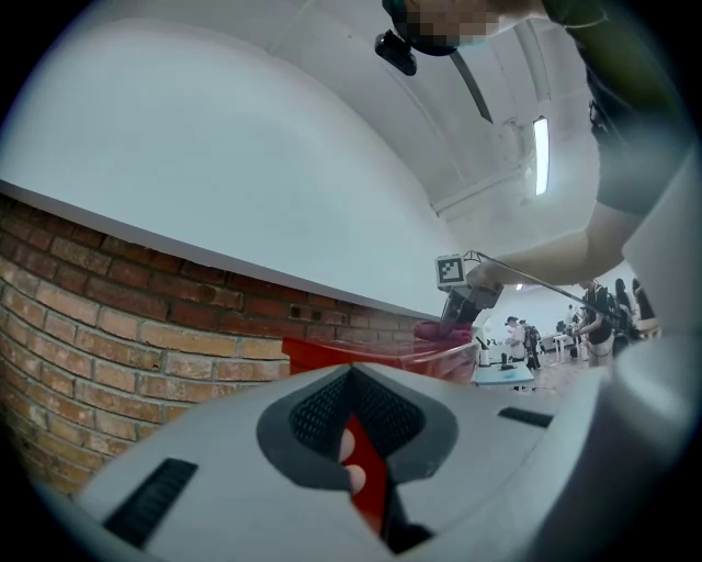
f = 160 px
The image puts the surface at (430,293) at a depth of 92.9cm.
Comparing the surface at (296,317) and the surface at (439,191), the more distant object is the surface at (439,191).
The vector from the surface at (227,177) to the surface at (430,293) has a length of 104.9cm.
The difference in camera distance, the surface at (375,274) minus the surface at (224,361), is 26.0cm.
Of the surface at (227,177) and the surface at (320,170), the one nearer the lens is the surface at (227,177).
